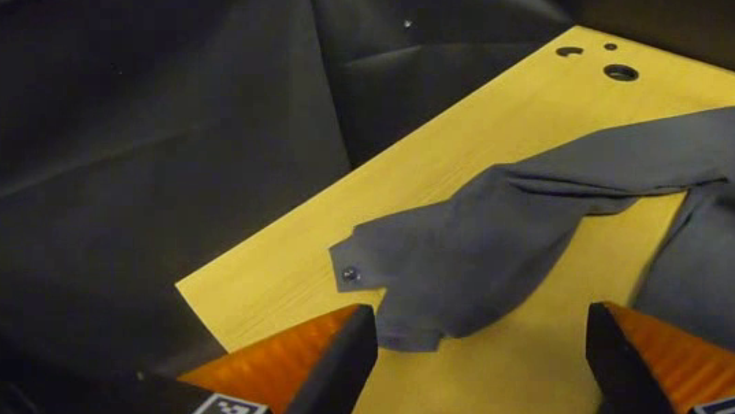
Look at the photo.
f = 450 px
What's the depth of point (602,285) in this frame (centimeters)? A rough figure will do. 30 centimeters
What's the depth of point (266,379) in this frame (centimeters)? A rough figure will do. 12 centimeters
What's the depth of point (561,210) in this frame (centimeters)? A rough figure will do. 36 centimeters
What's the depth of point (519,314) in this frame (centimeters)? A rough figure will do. 30 centimeters
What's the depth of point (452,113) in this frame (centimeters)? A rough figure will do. 51 centimeters
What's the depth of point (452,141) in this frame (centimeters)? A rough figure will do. 46 centimeters
